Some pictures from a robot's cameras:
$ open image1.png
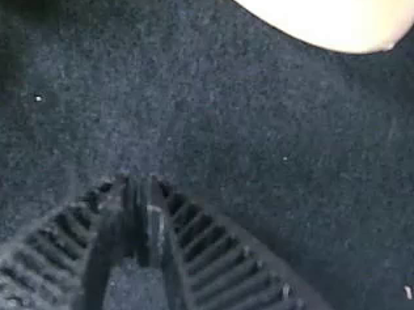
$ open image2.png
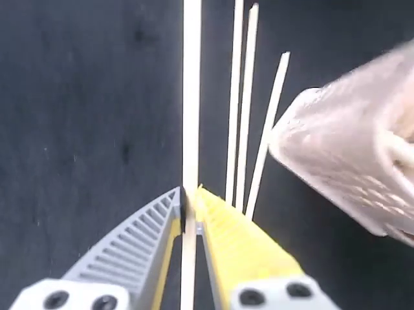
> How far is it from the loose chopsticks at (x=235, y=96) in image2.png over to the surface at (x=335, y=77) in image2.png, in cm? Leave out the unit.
9.3
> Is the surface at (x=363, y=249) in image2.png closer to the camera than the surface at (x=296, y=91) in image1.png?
no
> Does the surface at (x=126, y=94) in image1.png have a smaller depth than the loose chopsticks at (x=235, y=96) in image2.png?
yes
